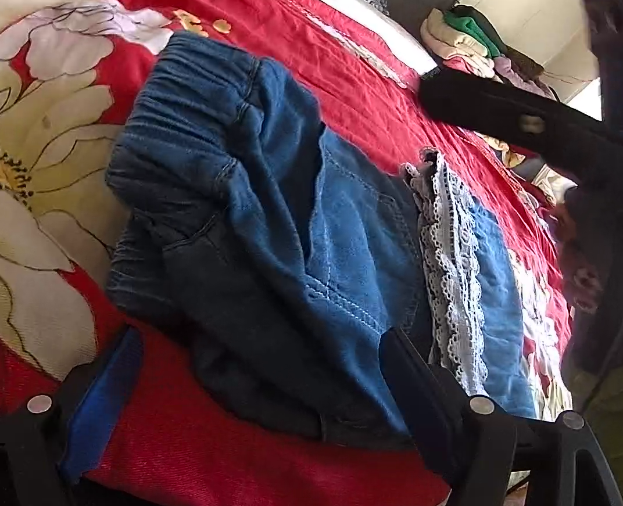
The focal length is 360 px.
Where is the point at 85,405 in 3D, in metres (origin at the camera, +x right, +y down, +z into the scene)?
(-0.050, 0.036, 0.065)

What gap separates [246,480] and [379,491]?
82 mm

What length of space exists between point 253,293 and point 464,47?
1980mm

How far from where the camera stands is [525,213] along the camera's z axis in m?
0.602

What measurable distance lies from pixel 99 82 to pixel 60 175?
5.4 centimetres

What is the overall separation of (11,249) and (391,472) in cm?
19.0

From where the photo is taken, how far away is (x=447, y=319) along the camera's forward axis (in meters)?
0.195

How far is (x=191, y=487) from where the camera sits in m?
0.089

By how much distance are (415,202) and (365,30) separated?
0.581 m

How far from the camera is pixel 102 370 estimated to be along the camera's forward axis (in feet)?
0.246

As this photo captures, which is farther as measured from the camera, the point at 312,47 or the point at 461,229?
the point at 312,47

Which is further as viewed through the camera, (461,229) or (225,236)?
(461,229)

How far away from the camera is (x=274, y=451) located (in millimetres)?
118

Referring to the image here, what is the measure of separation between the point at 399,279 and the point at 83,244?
16.2 centimetres

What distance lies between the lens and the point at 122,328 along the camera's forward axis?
90 millimetres

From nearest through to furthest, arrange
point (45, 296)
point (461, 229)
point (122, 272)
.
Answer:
point (45, 296) → point (122, 272) → point (461, 229)

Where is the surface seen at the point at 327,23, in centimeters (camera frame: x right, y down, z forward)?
(3.9, -38.0, 50.9)

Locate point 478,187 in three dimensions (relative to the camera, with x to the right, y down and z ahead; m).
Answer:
(0.262, -0.098, 0.509)

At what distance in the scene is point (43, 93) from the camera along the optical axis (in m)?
0.117

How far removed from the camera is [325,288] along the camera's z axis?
128mm

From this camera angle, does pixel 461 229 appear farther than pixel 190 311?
Yes

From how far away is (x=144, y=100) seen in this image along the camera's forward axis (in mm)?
97

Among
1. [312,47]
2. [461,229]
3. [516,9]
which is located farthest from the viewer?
[516,9]
